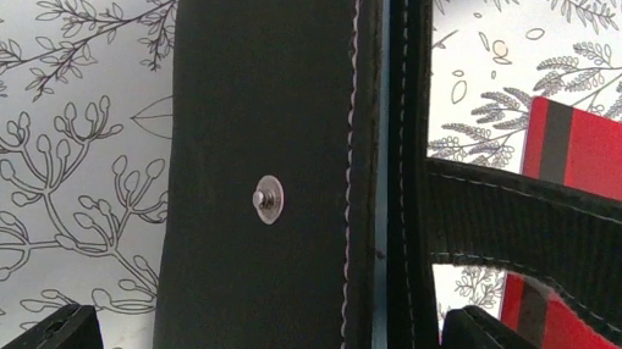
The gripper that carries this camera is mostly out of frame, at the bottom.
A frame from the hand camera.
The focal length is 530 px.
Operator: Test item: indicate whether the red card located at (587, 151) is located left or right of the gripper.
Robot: That's right.
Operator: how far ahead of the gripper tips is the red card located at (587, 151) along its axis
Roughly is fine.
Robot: Close to 4 inches.
